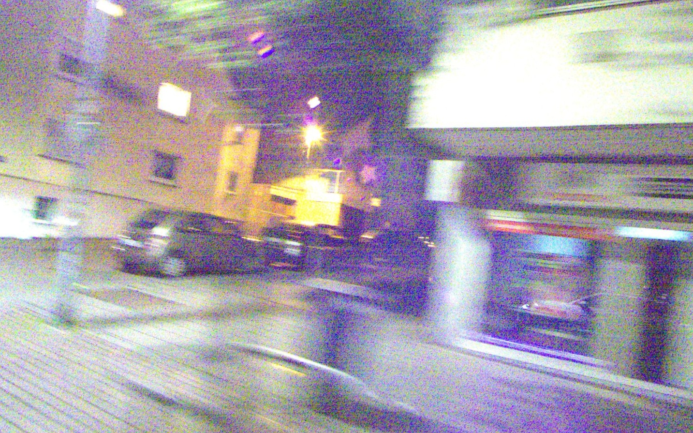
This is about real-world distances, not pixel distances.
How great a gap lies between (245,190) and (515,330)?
55.4 feet

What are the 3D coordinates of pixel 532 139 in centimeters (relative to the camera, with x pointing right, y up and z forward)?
(245, 98, 617)

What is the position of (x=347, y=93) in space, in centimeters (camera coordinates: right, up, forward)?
(1, 73, 301)

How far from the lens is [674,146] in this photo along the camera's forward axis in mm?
5512

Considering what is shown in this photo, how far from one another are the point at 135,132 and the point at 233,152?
16.1 ft

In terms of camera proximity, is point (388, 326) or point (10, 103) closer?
point (388, 326)

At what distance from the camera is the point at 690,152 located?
18.5 ft

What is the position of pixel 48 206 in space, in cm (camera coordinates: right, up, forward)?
(-997, 30, 1701)

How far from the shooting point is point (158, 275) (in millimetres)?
11234

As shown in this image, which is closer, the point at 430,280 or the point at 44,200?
the point at 430,280

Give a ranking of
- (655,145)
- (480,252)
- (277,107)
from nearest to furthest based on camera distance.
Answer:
(277,107), (655,145), (480,252)

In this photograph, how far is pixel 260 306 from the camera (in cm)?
869

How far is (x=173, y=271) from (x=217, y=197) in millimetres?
12038

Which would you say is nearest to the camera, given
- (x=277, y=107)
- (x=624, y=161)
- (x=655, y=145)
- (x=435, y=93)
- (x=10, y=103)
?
(x=435, y=93)

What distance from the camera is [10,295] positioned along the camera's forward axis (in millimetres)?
7639

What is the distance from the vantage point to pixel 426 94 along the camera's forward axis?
2.32 meters

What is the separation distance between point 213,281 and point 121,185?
9.78 metres

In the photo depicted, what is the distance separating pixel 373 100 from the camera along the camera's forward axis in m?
3.07

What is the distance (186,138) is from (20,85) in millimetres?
6011

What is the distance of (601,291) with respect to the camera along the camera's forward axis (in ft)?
33.8

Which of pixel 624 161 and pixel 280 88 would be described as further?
pixel 624 161

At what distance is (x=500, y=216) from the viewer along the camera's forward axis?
717cm

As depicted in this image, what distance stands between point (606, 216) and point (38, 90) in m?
17.2
